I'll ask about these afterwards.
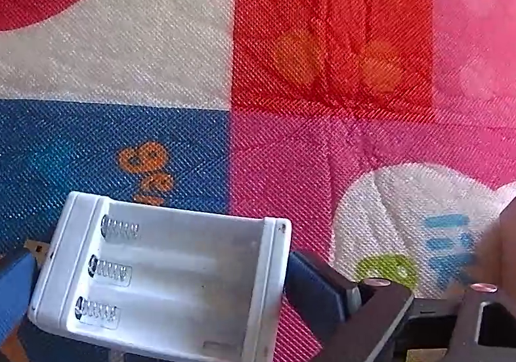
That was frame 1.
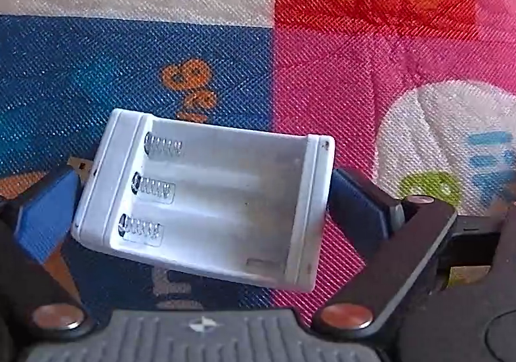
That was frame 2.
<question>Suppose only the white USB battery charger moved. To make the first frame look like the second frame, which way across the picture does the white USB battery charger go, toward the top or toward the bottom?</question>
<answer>Toward the top</answer>
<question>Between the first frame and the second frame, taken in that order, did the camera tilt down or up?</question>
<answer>Down</answer>
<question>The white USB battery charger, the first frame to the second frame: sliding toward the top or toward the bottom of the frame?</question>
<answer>Toward the top</answer>
